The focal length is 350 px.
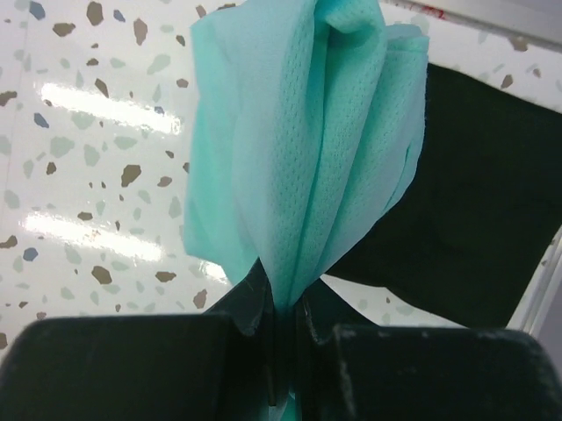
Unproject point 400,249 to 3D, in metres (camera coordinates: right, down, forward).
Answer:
(0.097, 0.029, 0.296)

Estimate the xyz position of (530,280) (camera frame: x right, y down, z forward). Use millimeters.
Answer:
(227, 60, 320)

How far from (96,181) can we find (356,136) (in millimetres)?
291

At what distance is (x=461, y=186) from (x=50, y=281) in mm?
389

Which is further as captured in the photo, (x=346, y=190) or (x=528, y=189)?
(x=528, y=189)

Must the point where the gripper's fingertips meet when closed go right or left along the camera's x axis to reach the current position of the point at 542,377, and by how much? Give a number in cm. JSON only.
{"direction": "right", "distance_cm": 2.4}

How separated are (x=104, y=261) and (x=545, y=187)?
399 millimetres

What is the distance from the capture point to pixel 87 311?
1.099ft

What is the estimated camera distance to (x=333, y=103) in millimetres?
94

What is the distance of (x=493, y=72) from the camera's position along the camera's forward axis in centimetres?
28.6

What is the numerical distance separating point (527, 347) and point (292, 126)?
0.230ft

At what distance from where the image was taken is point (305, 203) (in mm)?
94

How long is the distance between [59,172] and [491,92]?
380 millimetres

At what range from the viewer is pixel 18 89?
0.980ft

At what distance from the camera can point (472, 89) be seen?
0.908 feet

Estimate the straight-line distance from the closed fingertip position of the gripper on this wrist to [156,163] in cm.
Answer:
20.7

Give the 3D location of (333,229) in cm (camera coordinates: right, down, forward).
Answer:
(1.3, 0.4, 10.2)

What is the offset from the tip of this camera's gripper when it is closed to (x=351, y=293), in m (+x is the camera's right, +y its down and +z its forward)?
(0.062, 0.055, 0.177)

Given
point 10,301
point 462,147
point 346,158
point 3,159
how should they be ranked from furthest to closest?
point 10,301
point 3,159
point 462,147
point 346,158

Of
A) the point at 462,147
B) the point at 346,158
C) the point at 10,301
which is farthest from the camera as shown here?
the point at 10,301

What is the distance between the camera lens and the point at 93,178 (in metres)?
0.31

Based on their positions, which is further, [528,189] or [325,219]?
[528,189]

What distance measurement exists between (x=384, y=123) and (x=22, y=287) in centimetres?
38.1

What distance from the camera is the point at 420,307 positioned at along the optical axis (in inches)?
12.38

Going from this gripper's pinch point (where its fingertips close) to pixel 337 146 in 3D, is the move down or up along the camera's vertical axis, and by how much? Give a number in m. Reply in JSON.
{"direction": "up", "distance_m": 0.037}

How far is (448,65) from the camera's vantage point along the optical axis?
0.936ft

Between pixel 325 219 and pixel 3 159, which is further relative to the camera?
pixel 3 159
